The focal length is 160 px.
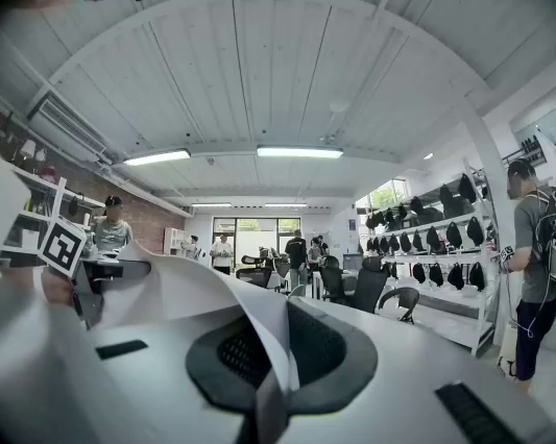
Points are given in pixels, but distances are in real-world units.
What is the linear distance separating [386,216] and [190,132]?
320.8 cm

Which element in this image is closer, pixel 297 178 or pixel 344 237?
pixel 297 178

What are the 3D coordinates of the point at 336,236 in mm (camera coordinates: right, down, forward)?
(2051, 499, 5289)

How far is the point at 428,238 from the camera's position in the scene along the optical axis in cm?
132.2

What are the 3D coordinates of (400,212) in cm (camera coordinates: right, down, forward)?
(167.5, -13.6, 180.9)

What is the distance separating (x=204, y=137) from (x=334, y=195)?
10.837 feet

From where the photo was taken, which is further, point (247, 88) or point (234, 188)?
point (234, 188)

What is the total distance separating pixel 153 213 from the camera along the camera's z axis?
4063 millimetres

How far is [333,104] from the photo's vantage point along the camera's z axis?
1.272m

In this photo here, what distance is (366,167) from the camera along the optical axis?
2.794 meters

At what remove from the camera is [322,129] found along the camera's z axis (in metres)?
1.968

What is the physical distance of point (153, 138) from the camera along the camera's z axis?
195.7 centimetres

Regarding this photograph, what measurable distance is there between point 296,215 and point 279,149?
3613 mm

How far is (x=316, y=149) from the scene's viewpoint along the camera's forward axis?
6.213ft

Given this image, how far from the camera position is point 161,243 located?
171.25 inches

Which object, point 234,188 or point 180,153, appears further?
point 234,188

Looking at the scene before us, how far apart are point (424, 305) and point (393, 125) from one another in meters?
2.826

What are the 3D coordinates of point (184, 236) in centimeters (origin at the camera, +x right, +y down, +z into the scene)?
(-334.1, 49.9, 519.3)

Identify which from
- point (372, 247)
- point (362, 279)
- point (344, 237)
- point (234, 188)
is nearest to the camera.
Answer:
point (362, 279)

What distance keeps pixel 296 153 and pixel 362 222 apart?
4533 millimetres

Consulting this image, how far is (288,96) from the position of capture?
4.839 feet

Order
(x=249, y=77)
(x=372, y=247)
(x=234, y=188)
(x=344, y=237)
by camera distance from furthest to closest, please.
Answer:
(x=344, y=237) → (x=234, y=188) → (x=372, y=247) → (x=249, y=77)

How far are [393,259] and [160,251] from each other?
5.868 meters
